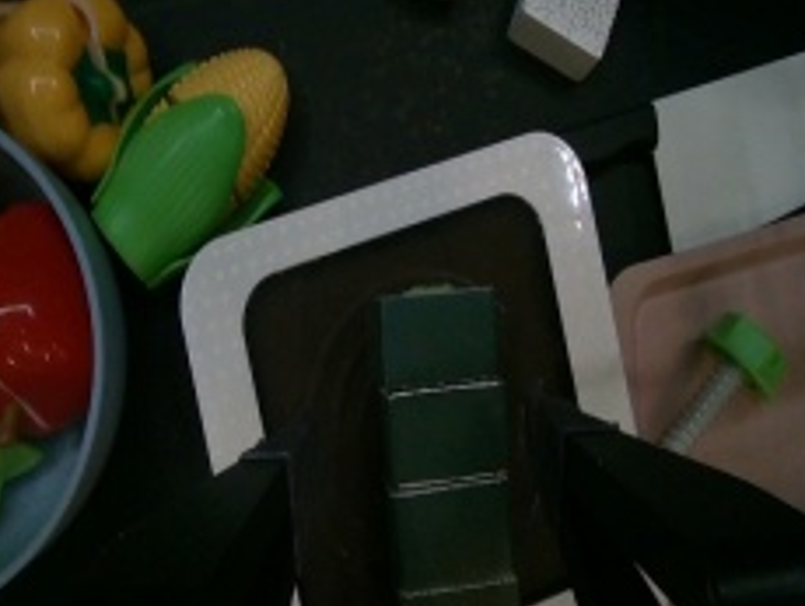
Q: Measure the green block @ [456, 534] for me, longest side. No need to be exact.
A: 3 centimeters.
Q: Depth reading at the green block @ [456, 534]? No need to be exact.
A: 17 centimeters.
